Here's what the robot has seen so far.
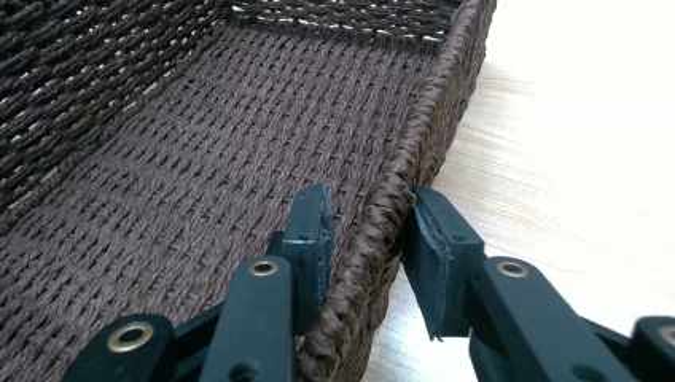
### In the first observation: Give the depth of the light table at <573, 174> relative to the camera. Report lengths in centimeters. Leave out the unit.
21.7

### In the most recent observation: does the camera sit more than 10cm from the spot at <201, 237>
yes

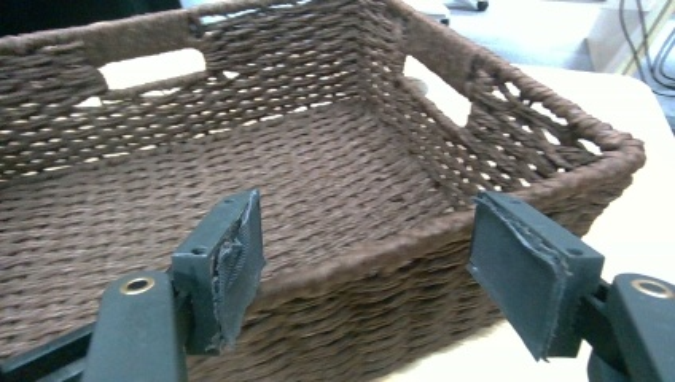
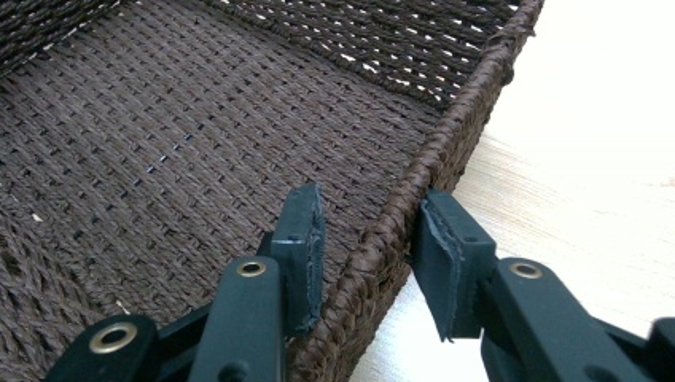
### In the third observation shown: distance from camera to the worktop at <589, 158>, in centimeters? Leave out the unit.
23.9

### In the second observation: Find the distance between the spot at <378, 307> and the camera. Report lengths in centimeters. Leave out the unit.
15.0

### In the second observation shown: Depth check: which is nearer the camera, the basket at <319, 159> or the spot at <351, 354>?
spot at <351, 354>

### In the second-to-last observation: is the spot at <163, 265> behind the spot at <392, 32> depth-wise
no

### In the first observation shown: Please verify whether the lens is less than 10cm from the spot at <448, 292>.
yes

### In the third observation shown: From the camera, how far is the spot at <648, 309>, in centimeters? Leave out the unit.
18.6

